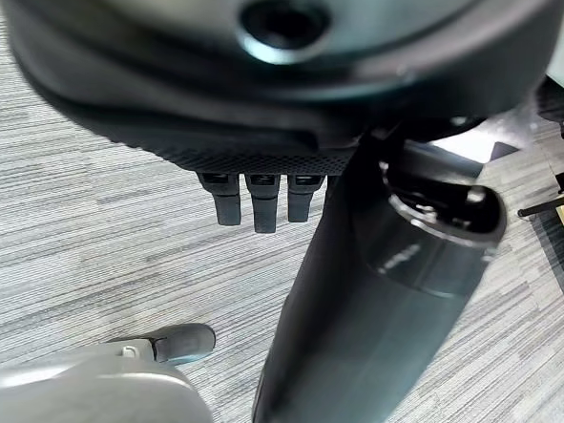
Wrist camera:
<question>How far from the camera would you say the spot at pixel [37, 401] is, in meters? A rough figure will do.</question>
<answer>That's 0.13 meters.</answer>
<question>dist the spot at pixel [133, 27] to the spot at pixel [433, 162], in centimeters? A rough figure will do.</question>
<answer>Roughly 5 centimeters.</answer>
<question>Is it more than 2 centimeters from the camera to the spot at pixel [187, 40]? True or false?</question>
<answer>True.</answer>
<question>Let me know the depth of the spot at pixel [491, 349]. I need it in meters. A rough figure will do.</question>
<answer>The spot at pixel [491, 349] sits about 0.75 meters away.</answer>
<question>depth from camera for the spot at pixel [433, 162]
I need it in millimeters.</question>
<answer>It's roughly 56 millimeters from the lens.</answer>
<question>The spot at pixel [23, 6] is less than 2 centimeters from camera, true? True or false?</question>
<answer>False.</answer>
